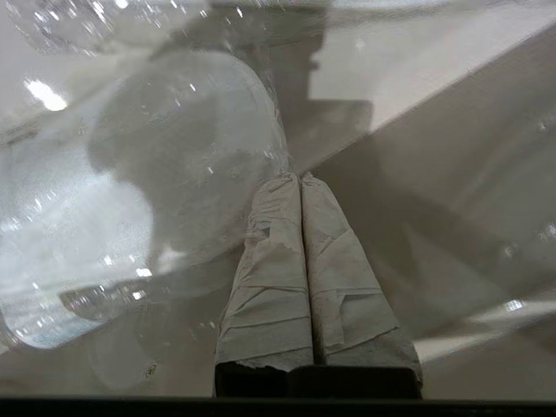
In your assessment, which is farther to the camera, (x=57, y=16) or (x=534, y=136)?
(x=534, y=136)

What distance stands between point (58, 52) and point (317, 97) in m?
0.15

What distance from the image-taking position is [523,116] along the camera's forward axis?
24.7 cm

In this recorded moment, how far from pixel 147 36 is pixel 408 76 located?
15.6 cm

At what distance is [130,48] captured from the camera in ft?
0.70

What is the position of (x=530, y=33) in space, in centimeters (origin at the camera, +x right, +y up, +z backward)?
(14.7, 10.2, -22.2)

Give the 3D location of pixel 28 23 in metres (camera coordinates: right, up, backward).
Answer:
(-0.138, 0.102, -0.202)

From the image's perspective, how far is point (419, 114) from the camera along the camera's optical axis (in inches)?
9.78

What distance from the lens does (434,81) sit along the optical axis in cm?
23.6

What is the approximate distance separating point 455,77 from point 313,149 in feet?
0.32

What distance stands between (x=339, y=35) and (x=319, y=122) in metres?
0.05

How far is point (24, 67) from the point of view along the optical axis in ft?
0.71

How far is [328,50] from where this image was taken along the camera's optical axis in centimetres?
21.9

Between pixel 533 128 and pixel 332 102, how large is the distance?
134 millimetres

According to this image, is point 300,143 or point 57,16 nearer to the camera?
point 57,16

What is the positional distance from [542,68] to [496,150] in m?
0.05

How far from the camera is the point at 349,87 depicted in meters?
0.23

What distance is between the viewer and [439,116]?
0.25m

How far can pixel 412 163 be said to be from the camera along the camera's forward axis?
0.27 metres

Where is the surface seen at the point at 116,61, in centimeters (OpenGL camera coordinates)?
(-9.5, 8.6, -21.6)
